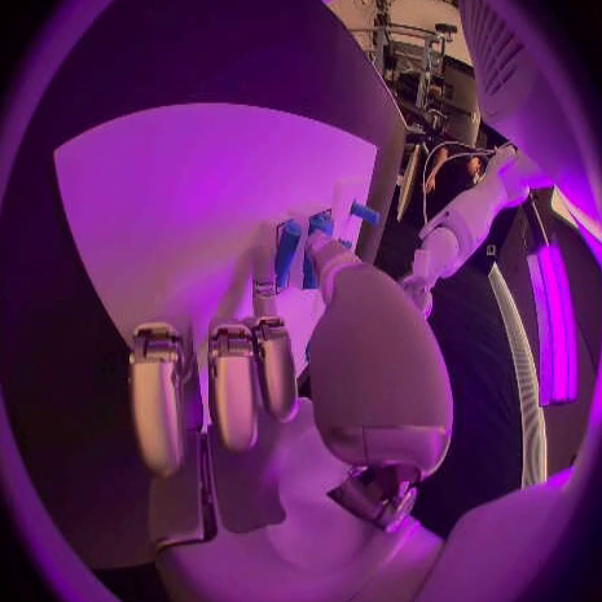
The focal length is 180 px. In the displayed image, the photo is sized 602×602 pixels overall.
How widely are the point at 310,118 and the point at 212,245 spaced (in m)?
0.115

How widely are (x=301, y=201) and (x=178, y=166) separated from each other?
11.0cm

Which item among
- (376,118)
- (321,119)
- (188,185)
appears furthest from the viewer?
(376,118)

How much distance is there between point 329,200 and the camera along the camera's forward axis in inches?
7.55

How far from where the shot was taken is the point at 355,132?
181 millimetres

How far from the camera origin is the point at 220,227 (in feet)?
0.322

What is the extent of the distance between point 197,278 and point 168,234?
0.100 ft

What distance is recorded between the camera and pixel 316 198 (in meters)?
0.170

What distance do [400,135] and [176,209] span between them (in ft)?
2.062

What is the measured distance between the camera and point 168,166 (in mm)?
58

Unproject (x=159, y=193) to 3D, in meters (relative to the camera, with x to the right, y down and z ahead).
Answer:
(-0.067, -0.041, 0.060)

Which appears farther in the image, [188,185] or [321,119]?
[321,119]

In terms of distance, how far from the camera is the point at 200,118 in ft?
0.193

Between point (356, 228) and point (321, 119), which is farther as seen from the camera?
point (356, 228)

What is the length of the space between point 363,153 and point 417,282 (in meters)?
0.261

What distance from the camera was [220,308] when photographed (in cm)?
12.4

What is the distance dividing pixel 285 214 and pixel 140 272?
0.114m

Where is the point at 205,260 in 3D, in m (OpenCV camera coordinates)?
(-0.060, -0.020, 0.098)

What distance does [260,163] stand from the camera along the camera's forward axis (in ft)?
0.332

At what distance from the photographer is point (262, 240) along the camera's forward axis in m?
0.132

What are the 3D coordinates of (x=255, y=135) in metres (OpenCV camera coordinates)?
(-0.028, -0.083, 0.088)

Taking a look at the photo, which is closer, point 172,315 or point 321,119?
point 172,315

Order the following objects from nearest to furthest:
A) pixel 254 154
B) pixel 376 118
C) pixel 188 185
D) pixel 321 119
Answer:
pixel 188 185 < pixel 254 154 < pixel 321 119 < pixel 376 118
